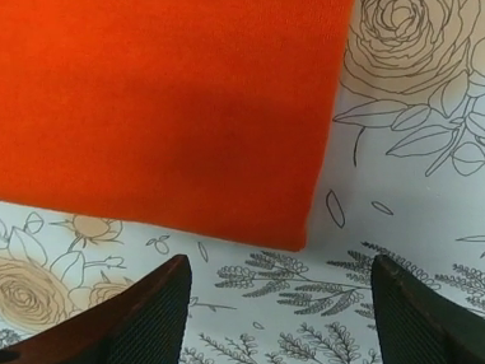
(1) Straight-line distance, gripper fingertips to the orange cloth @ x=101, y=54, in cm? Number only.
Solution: 7.6
